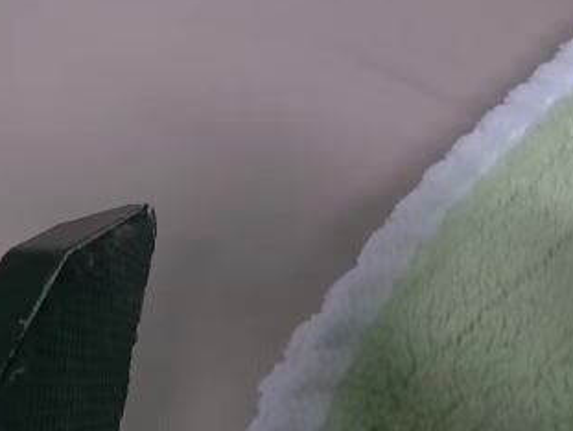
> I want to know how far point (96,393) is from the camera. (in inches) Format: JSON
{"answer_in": 3.2}
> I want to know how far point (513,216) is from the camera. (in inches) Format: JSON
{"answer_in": 4.9}
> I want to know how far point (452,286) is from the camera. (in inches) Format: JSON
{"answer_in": 4.5}
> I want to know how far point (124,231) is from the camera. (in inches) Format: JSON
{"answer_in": 3.6}
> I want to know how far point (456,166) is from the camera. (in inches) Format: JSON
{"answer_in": 5.2}
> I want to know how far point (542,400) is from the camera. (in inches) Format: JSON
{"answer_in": 4.1}
